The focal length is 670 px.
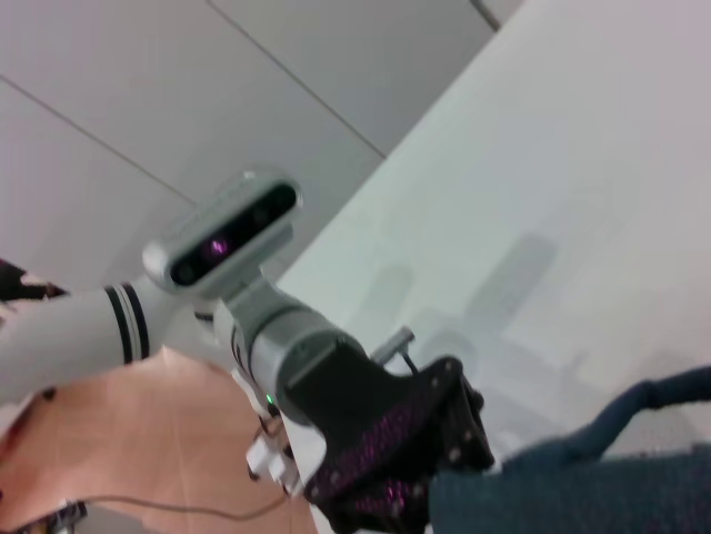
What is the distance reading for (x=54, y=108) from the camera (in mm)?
1201

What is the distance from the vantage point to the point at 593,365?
47.1 cm

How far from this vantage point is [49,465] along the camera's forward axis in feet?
9.743

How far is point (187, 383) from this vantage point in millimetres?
2500

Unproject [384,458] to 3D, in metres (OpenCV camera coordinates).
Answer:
(0.009, 0.077, 0.275)

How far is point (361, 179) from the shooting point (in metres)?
1.497

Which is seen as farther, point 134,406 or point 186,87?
point 134,406

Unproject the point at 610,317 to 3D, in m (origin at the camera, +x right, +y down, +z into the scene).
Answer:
(0.176, 0.033, 0.482)

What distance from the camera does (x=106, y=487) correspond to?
2513 millimetres

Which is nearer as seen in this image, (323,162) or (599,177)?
(599,177)

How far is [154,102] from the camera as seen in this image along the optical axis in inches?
49.23

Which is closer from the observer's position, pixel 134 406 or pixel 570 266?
pixel 570 266

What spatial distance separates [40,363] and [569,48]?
555mm

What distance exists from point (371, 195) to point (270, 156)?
0.646 metres

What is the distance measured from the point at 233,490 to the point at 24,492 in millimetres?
1561

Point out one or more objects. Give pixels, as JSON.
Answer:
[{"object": "bag", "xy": [578, 491]}]

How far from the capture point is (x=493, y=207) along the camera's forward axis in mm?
628

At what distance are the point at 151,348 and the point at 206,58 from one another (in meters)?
0.859
